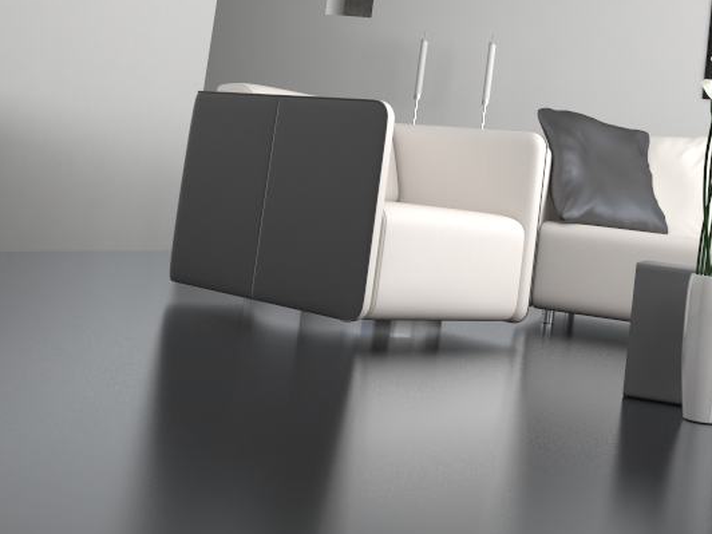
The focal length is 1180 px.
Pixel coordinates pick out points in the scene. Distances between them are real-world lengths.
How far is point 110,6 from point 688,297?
11.2 ft

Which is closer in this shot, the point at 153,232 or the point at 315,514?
the point at 315,514

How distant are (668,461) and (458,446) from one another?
385 mm

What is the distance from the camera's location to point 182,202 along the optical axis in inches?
151

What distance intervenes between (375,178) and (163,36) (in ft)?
8.89

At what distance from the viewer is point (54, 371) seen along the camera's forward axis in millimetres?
2323

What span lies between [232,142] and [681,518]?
89.3 inches

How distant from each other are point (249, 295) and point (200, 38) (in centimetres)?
270

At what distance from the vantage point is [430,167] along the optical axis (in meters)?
4.04

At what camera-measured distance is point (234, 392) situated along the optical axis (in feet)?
7.58

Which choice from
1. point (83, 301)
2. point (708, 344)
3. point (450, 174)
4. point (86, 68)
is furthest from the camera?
point (86, 68)

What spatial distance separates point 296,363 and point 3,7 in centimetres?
247

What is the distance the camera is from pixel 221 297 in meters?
4.03

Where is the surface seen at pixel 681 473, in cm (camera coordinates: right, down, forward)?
(55, 34, 202)

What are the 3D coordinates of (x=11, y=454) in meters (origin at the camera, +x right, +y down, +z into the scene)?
(-0.45, 0.24, 1.67)

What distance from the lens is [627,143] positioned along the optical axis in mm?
4640

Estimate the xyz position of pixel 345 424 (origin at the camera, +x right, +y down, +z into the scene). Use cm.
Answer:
(-1, 27, 212)

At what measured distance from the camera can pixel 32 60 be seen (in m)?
4.77

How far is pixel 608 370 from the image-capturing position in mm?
3290

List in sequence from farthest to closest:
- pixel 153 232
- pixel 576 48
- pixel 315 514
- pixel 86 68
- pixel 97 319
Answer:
pixel 576 48 > pixel 153 232 > pixel 86 68 > pixel 97 319 > pixel 315 514

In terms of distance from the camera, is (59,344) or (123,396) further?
(59,344)

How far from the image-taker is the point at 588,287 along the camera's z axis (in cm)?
433

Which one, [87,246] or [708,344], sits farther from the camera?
[87,246]
